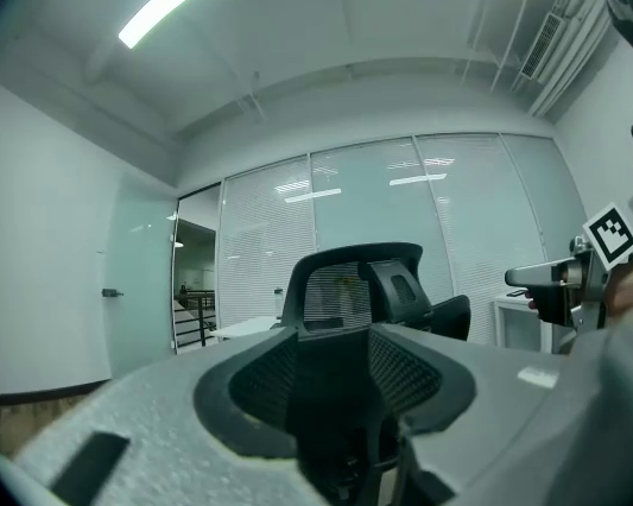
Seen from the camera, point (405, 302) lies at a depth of 0.23 m.
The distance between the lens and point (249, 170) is 1.82 m.
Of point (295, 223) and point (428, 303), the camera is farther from point (295, 223).
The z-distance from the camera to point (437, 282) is 1.22 m.
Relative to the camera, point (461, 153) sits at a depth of 1.26 m.
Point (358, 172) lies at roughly 1.51 m from the camera.
